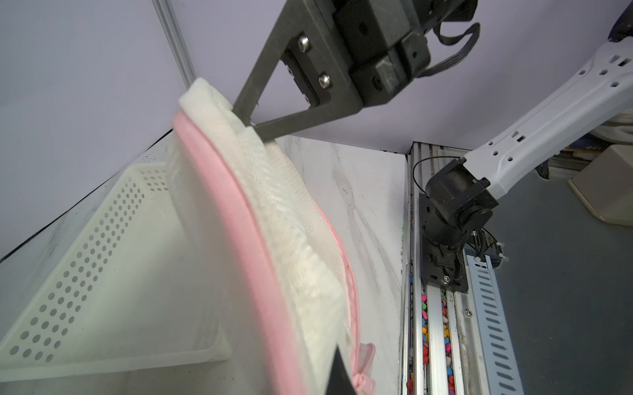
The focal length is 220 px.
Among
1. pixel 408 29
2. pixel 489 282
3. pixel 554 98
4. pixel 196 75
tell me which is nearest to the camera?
pixel 408 29

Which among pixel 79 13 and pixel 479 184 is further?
pixel 79 13

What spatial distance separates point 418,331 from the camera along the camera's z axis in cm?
33.5

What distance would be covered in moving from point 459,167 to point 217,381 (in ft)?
1.457

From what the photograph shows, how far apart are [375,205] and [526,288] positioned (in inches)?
11.07

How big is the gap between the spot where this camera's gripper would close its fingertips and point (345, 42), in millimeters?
132

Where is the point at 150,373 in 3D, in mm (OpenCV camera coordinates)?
(-217, 227, 300)

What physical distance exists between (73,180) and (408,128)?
829 mm

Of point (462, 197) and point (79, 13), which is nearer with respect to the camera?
point (462, 197)

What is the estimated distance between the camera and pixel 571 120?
257 millimetres

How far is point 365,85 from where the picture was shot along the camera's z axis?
0.119 metres

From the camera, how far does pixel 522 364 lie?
305 millimetres

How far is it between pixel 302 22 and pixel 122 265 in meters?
0.484

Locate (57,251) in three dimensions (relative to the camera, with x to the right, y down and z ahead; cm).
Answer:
(-48.2, 10.3, 42.1)

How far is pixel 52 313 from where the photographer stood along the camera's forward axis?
11.84 inches

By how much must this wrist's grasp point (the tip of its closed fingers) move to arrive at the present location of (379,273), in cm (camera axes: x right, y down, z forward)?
(12.1, 8.0, 30.0)

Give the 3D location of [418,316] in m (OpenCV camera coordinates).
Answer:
(0.167, 0.179, 0.348)

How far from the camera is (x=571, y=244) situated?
1.397 feet

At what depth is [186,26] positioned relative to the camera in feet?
2.029

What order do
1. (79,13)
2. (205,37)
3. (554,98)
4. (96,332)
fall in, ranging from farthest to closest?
(205,37) → (79,13) → (96,332) → (554,98)

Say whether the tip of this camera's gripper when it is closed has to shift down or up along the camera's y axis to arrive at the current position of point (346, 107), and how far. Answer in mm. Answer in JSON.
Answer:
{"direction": "up", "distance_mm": 98}

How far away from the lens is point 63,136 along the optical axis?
459 millimetres

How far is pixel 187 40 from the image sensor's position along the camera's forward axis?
25.41 inches

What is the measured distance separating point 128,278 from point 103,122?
370 millimetres

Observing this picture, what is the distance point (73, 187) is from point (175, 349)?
437 mm

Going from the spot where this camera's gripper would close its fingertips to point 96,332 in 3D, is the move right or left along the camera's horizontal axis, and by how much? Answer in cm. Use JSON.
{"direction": "left", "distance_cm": 31.8}

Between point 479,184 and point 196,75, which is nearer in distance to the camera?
point 479,184
